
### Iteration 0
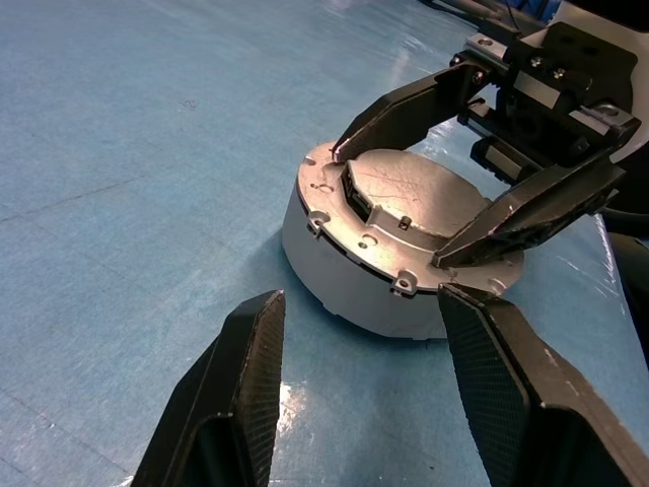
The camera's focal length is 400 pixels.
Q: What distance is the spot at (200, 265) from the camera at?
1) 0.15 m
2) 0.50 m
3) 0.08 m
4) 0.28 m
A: 1
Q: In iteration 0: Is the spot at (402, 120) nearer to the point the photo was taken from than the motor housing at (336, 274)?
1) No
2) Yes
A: 1
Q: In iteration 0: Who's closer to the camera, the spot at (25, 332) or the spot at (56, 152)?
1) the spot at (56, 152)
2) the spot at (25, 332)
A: 2

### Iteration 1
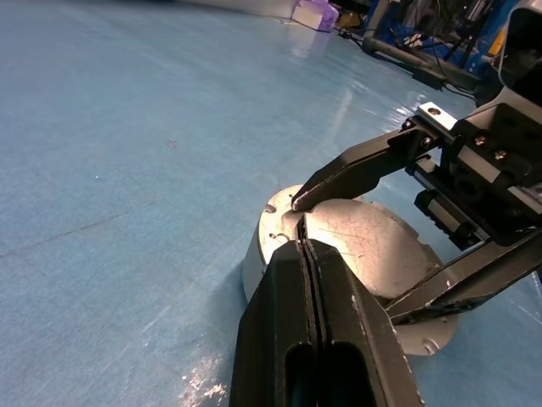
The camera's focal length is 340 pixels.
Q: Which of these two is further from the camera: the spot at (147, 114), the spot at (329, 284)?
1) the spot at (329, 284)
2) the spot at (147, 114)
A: 2
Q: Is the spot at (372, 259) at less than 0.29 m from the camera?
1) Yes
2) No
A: 1
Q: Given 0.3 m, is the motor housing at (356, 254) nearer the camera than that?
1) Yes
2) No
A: 1
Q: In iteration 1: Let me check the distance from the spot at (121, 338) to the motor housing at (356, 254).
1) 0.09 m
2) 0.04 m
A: 1
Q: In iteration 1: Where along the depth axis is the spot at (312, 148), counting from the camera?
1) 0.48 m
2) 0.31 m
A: 2

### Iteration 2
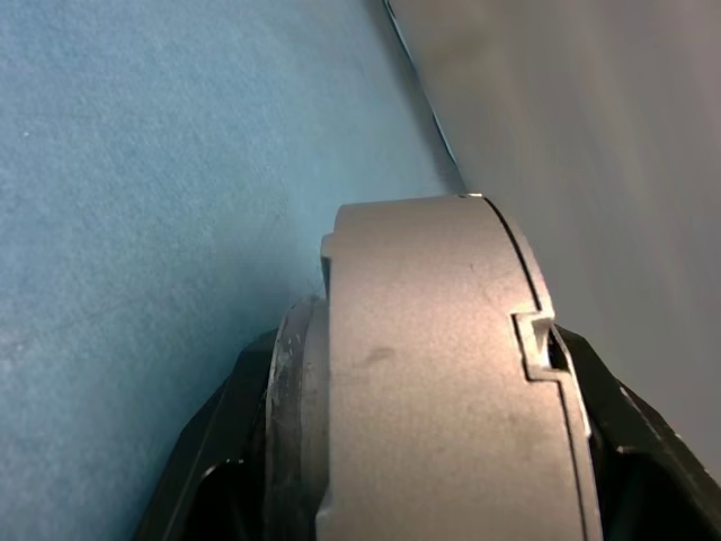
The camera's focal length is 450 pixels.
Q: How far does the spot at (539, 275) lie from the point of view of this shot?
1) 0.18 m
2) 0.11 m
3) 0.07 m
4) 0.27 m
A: 3
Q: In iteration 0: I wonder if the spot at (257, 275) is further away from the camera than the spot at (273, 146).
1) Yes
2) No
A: 2
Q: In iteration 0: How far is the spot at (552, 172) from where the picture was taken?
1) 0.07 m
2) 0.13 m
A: 2
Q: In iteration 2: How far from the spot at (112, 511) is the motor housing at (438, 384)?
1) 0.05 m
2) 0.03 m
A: 1
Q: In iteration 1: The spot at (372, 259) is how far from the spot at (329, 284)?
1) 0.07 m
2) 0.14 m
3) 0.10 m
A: 1
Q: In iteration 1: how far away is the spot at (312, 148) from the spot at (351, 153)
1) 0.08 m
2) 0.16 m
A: 2
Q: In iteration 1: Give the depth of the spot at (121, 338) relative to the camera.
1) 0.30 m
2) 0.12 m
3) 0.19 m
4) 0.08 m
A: 2
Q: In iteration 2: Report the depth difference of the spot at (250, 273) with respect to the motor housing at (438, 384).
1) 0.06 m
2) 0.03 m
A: 1
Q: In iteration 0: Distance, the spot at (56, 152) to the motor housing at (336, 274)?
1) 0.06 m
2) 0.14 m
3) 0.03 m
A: 2
